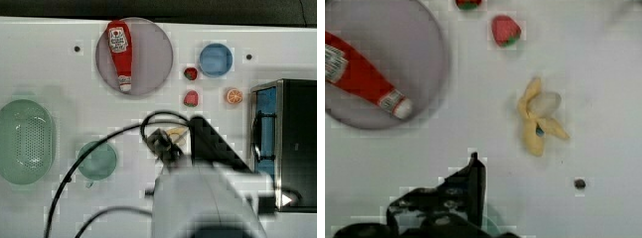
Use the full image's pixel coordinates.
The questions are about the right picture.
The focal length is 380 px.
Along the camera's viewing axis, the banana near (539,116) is 58.0 cm out.
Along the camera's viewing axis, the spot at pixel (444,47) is 60.6 cm out.
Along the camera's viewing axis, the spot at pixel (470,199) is 12.0 cm out.
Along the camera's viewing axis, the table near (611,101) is 61.5 cm out.
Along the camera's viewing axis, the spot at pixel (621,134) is 61.9 cm out.
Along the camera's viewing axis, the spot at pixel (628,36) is 61.0 cm out.
